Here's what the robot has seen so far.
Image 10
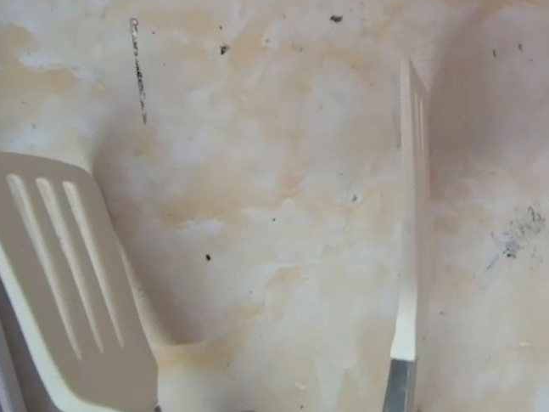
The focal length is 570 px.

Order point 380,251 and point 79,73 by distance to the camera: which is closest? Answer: Point 380,251, by the look of it.
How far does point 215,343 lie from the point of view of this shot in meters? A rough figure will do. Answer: Roughly 0.24 m.
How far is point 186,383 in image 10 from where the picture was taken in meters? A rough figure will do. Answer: Maybe 0.24 m.
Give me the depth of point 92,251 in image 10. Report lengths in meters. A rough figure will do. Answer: 0.23 m, roughly.
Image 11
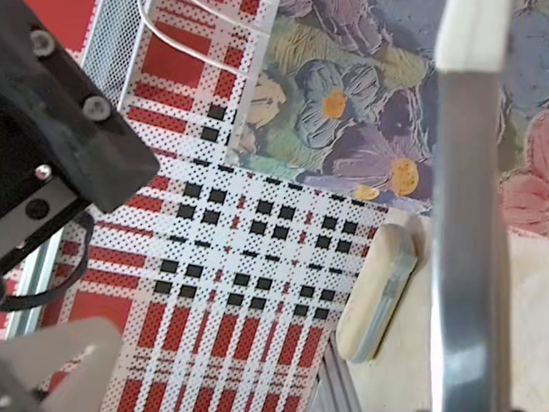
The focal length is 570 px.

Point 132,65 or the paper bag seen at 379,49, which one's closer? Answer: The paper bag seen at 379,49 sits closer.
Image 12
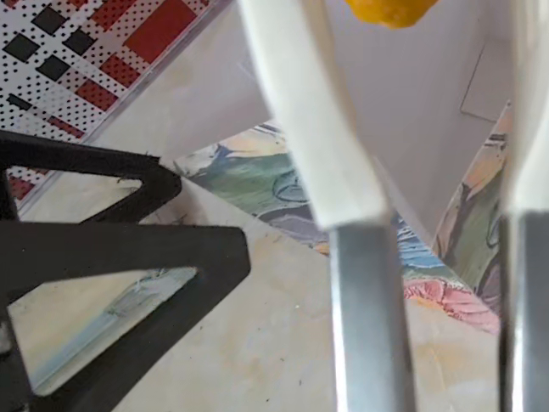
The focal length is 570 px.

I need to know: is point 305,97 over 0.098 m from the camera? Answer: no
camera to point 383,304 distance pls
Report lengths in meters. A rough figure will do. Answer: 0.06 m or so.
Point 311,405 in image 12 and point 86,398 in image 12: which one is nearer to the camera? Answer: Pretty sure it's point 86,398 in image 12.
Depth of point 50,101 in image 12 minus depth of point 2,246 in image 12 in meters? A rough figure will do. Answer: Something like 0.46 m.
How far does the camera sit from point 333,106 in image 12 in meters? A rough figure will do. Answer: 0.06 m from the camera.
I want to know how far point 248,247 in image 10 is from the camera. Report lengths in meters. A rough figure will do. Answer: Depth: 0.23 m.
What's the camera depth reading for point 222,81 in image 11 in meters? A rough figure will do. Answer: 0.84 m or so.
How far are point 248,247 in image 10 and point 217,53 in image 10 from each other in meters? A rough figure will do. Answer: About 0.07 m apart.
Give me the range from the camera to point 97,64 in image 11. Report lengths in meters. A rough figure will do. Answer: Depth: 0.78 m.
